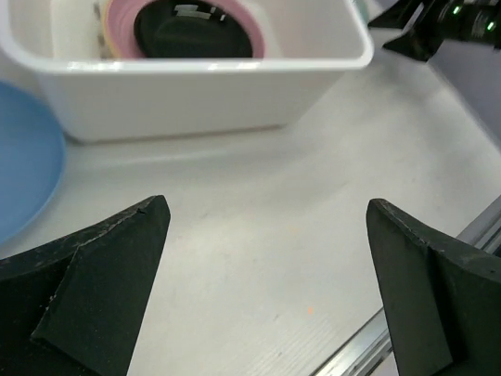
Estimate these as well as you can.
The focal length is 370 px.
Q1. How far laterally do the gripper fingers have to travel to be aligned with the blue plate seen at [17, 162]? Reply in plain English.
A1. Probably 26.7 cm to the left.

Q2. If the gripper moves 30 cm in the direction it points, is it still short of the blue plate seen at [17, 162], or not?
A2. No

